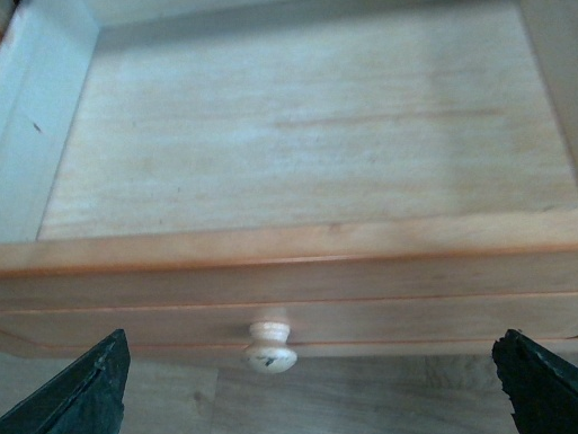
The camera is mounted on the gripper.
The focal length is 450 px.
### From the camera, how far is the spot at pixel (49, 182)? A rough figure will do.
The depth is 305 mm.

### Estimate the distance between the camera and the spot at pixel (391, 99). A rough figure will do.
304 mm from the camera.

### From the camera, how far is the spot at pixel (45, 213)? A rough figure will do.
299 mm from the camera.

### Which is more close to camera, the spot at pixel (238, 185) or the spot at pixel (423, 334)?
It's the spot at pixel (423, 334).

